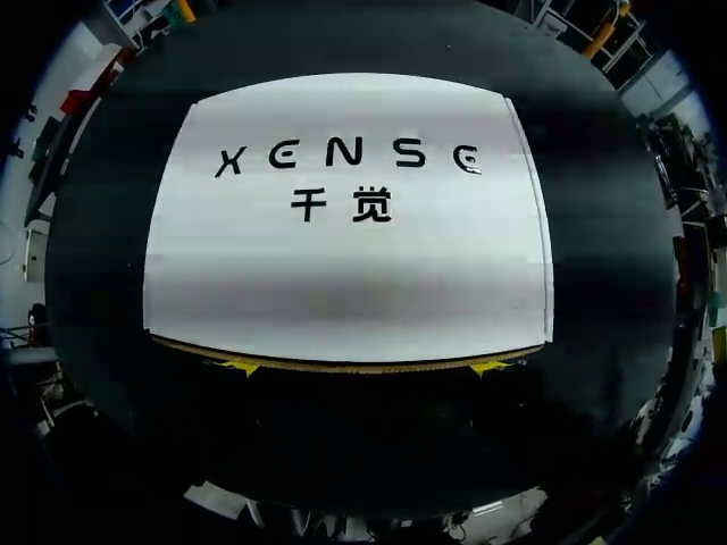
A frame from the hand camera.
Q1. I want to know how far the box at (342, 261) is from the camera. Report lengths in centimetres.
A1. Maybe 8.2 cm.

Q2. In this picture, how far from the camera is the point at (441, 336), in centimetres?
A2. I'd say 7.9 cm.

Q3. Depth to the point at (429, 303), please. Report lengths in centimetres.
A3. Depth: 8.0 cm.

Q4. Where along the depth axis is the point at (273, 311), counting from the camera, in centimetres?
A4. Estimated at 8.1 cm.

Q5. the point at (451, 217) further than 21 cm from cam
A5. no

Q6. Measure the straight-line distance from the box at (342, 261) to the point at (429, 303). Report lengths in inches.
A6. The distance is about 1.3 in.

